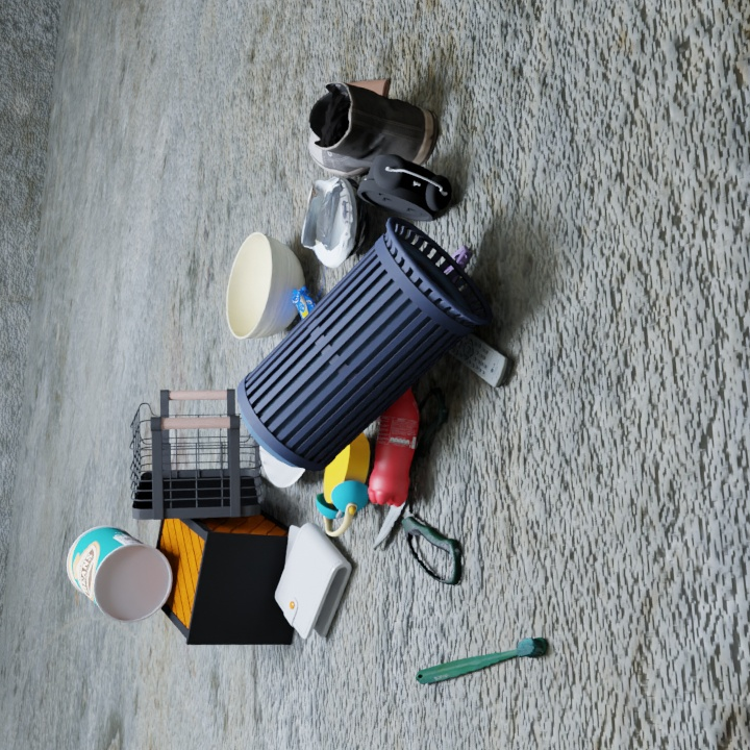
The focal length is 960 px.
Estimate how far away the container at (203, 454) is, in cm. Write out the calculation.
Edges: (195, 390), (195, 519)
Physical size across the line of sight ≈ 17.3 cm
Apparent size = 519 - 390 = 129 px
Distance = focal length × physical size / apparent size = 960 × 17.3 / 129 = 128.7 cm
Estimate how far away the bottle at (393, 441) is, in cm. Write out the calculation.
Edges: (408, 389), (389, 505)
Physical size across the line of sight ≈ 12.4 cm
Apparent size = √((408 - 389)² + (505 - 389)²) = 118 px
Distance = focal length × physical size / apparent size = 960 × 12.4 / 118 = 100.9 cm
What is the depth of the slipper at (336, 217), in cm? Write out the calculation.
Edges: (345, 178), (323, 265)
Physical size across the line of sight ≈ 11.4 cm
Apparent size = √((345 - 323)² + (265 - 178)²) = 90 px
Distance = focal length × physical size / apparent size = 960 × 11.4 / 90 = 121.6 cm
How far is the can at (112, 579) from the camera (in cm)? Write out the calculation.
Edges: (69, 548), (166, 600)
Physical size across the line of sight ≈ 14.5 cm
Apparent size = √((166 - 69)² + (600 - 548)²) = 110 px
Distance = focal length × physical size / apparent size = 960 × 14.5 / 110 = 126.5 cm
